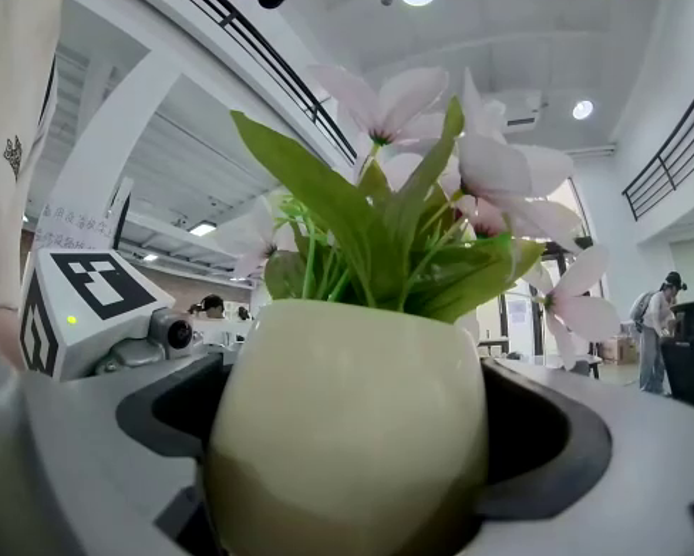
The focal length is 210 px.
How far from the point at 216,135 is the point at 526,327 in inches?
238.43

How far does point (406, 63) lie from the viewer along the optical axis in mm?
2806

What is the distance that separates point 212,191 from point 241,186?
16.18 inches

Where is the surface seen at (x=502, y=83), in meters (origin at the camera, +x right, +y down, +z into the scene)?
(3.252, -3.910, 2.737)

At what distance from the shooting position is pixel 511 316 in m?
4.09

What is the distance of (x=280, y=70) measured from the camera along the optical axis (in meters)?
1.59

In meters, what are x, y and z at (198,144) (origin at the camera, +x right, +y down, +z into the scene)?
(-1.352, -1.164, 1.475)

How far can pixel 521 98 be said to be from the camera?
2.77 m

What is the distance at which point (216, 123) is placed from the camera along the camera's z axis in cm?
127.9

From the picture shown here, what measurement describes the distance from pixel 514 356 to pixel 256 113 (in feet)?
10.06

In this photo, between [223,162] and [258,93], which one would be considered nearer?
[258,93]

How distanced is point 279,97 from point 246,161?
0.77 metres

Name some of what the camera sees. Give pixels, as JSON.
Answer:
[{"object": "pot", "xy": [351, 435]}]

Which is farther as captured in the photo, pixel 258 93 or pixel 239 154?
pixel 239 154

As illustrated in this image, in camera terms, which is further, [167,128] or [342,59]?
[342,59]

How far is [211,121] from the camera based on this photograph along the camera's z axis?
1.25 metres

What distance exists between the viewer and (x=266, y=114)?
124.3cm

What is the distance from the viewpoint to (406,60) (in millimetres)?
2746
